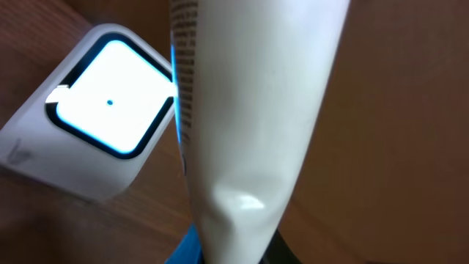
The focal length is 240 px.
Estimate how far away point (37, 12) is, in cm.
23.5
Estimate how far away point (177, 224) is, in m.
0.270
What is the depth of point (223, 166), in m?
0.062
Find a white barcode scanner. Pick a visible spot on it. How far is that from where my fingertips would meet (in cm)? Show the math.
Where the fingertips would meet: at (231, 218), depth ≈ 9.5 cm
White barcode scanner: at (80, 135), depth ≈ 17.1 cm
Forward = object depth - fingertip depth = 17.1 - 9.5 = 7.6 cm
Right of the fingertips ≈ -11.0 cm
Down from the fingertips ≈ -3.2 cm
Total distance = sqrt(forward^2 + right^2 + down^2) = sqrt(7.6^2 + (-11.0)^2 + (-3.2)^2) = 13.7 cm
